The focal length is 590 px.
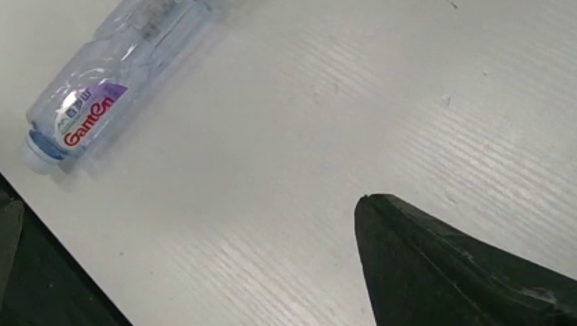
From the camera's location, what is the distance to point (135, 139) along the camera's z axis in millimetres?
443

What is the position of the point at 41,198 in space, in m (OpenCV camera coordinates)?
(-0.201, 0.030, 0.461)

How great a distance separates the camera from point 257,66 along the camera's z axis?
42.3 centimetres

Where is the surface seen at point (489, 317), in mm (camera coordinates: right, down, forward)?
(28, 21, 90)

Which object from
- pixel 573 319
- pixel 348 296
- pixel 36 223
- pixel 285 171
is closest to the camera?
pixel 573 319

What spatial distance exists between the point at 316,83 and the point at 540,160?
0.141 m

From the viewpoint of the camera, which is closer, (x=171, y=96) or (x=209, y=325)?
(x=209, y=325)

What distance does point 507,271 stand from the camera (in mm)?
100

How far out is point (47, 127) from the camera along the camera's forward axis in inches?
16.00

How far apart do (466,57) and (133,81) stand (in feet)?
0.737

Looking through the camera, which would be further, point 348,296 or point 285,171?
point 285,171

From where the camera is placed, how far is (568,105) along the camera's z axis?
0.360m

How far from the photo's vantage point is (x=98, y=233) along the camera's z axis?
1.441 feet

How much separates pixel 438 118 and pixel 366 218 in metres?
0.246

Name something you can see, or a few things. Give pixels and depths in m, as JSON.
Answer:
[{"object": "blue-cap bottle", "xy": [99, 94], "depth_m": 0.406}]

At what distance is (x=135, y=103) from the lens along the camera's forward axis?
449 mm

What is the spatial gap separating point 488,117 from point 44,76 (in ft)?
1.139

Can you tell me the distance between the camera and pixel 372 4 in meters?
0.404
